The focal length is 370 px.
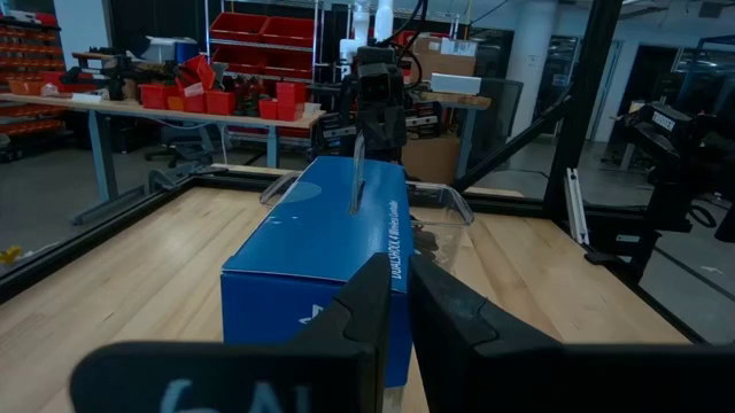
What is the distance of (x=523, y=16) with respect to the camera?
4939mm

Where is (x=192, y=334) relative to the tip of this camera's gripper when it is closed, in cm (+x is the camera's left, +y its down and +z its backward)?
(18.1, 10.0, -24.5)

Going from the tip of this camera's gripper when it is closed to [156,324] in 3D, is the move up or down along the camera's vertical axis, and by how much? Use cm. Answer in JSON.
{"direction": "down", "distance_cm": 9.4}

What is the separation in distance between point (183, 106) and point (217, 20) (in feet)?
9.010

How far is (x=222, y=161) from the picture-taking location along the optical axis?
3.390 metres

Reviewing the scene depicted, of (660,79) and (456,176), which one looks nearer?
(456,176)

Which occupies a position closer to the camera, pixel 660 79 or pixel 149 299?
pixel 149 299

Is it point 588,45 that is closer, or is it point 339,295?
point 339,295

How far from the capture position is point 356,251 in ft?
0.489

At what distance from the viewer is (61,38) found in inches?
169.38

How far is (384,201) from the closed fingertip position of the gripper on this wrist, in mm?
102

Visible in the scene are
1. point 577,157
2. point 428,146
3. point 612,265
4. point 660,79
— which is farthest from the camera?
point 660,79

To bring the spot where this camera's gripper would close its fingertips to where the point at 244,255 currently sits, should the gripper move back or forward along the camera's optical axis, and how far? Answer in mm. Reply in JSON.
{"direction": "forward", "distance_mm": 26}

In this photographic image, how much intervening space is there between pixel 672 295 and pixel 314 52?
12.842 feet

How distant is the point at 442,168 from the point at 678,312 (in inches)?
61.84

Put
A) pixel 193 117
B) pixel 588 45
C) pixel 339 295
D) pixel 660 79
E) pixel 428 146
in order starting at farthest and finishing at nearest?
pixel 660 79 > pixel 428 146 > pixel 193 117 > pixel 588 45 > pixel 339 295

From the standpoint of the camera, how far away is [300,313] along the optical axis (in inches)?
5.04

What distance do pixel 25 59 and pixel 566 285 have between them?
5.242 meters

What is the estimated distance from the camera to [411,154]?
2333mm

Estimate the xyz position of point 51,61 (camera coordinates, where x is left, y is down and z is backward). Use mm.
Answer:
(3511, -1638, -4050)

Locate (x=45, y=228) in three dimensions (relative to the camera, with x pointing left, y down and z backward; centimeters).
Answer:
(211.4, 12.3, -239.3)

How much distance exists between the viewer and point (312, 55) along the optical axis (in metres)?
4.204

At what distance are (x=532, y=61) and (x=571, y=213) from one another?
5.202 metres

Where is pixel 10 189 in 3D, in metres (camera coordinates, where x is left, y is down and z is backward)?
(2.876, -0.161, -2.948)

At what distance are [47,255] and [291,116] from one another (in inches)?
73.20

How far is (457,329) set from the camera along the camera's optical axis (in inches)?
2.59

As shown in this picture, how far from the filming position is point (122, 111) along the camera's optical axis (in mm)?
2172
